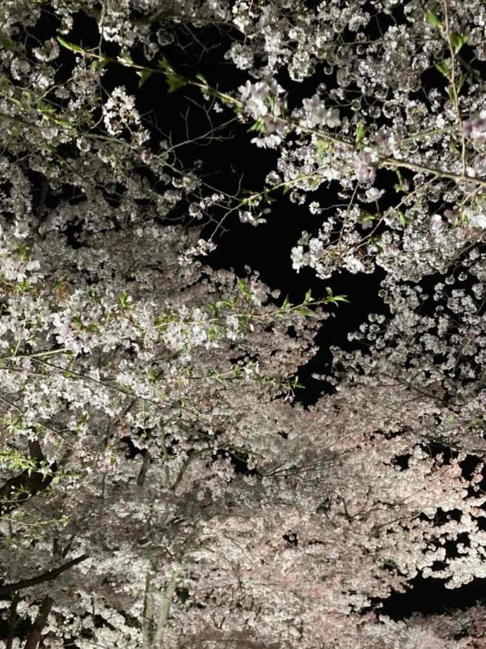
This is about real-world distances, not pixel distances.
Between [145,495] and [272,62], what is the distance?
870cm

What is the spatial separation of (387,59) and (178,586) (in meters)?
11.0

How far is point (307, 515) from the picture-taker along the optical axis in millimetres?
12812

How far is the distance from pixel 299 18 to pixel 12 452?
451 cm

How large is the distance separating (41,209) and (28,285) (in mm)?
6487

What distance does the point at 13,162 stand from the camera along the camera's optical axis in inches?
307

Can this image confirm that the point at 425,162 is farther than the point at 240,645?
No

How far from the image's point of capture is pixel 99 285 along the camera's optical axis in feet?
35.8

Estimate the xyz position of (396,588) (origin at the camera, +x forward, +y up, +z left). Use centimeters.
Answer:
(1470, -598, -348)

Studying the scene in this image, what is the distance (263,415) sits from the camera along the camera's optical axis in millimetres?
14128

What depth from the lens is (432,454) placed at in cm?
1569

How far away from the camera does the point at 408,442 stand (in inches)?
602

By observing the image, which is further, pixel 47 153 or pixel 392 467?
pixel 392 467

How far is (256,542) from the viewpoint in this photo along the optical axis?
12583mm

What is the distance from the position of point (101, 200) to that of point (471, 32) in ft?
21.4

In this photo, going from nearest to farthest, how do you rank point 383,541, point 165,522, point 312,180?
point 312,180 < point 165,522 < point 383,541

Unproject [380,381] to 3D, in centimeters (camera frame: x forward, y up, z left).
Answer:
(1529, -131, -320)

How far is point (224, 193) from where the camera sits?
4.83 m

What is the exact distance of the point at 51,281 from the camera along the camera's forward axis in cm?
757

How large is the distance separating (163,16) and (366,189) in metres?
2.13

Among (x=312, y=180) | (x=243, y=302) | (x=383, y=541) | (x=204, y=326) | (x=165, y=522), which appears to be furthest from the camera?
(x=383, y=541)

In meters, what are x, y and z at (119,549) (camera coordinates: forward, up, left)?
(11.48, -3.94, 2.16)
